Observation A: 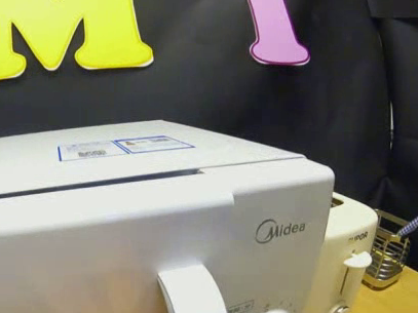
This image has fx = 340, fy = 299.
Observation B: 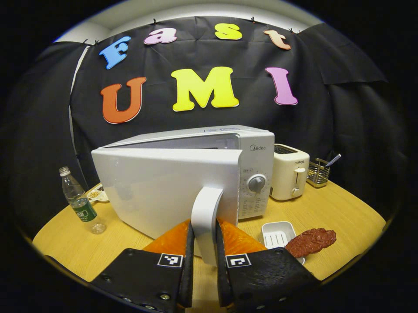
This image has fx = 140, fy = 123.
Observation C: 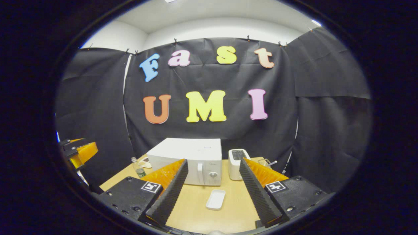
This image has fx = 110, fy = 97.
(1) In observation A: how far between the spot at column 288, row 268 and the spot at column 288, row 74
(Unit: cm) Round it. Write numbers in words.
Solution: sixty-four centimetres
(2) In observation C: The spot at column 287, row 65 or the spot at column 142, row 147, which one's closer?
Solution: the spot at column 287, row 65
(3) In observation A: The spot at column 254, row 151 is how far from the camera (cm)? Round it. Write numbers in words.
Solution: nineteen centimetres
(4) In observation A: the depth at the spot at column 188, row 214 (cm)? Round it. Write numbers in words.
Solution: twelve centimetres
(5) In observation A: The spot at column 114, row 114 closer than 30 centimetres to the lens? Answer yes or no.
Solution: no
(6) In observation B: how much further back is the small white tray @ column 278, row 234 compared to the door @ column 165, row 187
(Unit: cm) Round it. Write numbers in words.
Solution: eight centimetres
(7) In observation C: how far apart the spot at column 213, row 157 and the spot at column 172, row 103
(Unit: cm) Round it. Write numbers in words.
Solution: seventy-two centimetres
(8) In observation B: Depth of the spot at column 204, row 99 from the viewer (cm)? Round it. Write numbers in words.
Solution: sixty-six centimetres
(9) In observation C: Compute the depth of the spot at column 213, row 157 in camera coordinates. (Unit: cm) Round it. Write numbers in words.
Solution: forty-nine centimetres
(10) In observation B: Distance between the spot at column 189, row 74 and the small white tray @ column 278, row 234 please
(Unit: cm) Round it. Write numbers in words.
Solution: eighty-three centimetres
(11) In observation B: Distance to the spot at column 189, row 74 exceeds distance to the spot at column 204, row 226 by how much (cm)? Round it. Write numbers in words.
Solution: fifty-one centimetres
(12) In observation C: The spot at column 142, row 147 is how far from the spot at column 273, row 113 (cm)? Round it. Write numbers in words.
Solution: one hundred fifty-two centimetres
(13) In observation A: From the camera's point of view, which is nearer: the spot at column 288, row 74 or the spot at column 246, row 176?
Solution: the spot at column 246, row 176
